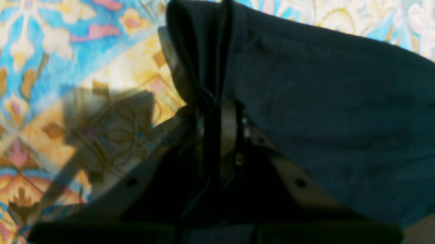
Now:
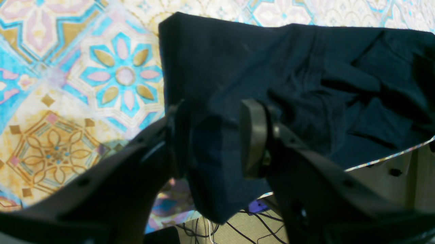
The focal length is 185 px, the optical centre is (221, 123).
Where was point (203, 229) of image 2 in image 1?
hidden
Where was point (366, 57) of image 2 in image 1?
out of view
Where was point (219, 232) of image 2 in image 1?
hidden
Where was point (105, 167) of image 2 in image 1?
on the gripper
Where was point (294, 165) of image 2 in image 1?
on the gripper
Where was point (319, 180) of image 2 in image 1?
on the gripper
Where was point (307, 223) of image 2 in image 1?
on the gripper
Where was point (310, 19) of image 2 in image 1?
out of view
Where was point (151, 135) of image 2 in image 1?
on the gripper
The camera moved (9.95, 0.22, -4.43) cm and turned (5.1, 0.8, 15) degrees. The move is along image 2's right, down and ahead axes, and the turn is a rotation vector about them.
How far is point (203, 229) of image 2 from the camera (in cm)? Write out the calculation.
Match in image 1: hidden, so can't triangulate
Depth by eye: about 97.7 cm
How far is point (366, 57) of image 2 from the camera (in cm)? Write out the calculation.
Match in image 1: out of view, so can't triangulate
Depth by eye: about 23.7 cm
